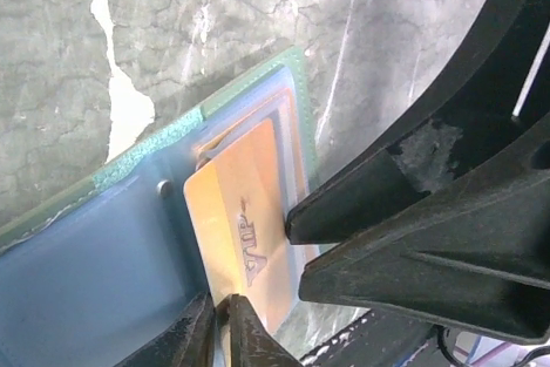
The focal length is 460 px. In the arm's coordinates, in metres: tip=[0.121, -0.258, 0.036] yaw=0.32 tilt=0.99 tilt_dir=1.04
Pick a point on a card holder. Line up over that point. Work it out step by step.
Card holder: pixel (68, 283)
Where the gripper would land: (189, 287)
Offset right in the picture ≈ -0.045 m
Offset up in the picture ≈ 0.014 m
Picture right, in the arm's axes = (cos(yaw), sin(yaw)) = (cos(0.32), sin(0.32)) = (0.949, 0.315)
Picture up, in the arm's axes = (-sin(yaw), cos(yaw)) = (-0.315, 0.949)
Move = offset right · picture right + offset up · picture up = -0.045 · (0.949, 0.315) + 0.014 · (-0.315, 0.949) = (-0.047, -0.001) m
Target = tip + move = (0.121, -0.258) + (-0.047, -0.001) = (0.074, -0.259) m
Length of the move = √((-0.047)² + (-0.001)²) = 0.047 m
Already lined up (within 0.02 m)? 0.047 ≥ 0.02, so no
